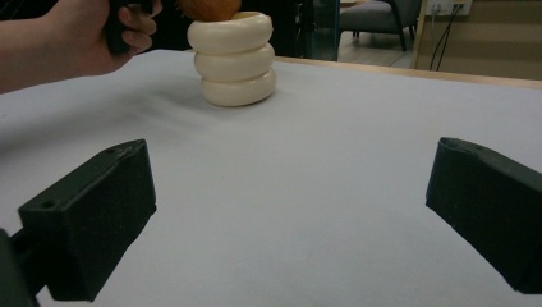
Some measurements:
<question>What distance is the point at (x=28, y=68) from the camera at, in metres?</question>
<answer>0.283 m</answer>
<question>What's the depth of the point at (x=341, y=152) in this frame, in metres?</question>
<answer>0.248 m</answer>
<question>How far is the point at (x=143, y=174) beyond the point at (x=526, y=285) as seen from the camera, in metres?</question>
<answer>0.021 m</answer>
